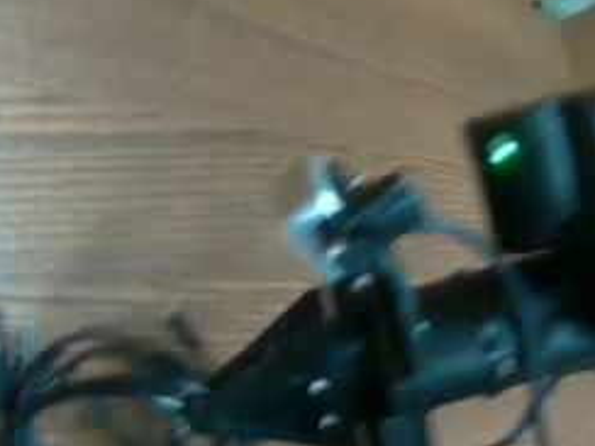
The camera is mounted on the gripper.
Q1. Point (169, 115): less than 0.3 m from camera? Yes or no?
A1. No.

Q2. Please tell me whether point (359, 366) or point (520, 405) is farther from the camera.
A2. point (520, 405)

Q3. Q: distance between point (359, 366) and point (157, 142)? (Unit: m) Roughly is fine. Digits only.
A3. 0.27

